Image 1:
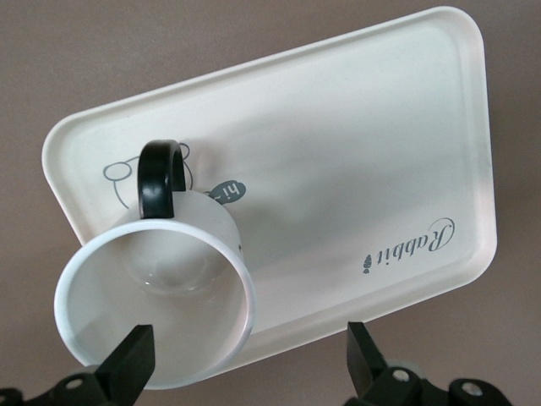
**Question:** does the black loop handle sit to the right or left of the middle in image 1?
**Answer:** left

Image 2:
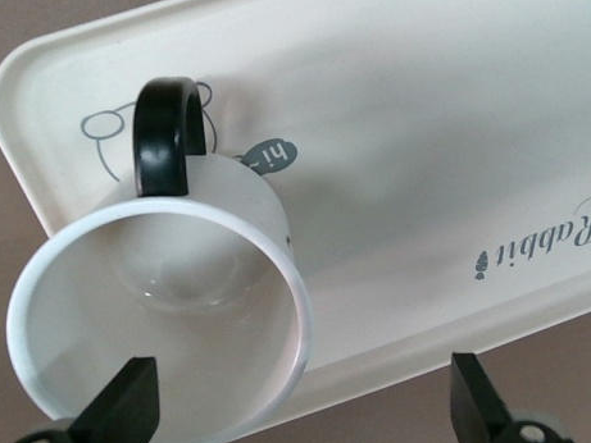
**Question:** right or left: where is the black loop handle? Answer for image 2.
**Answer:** left

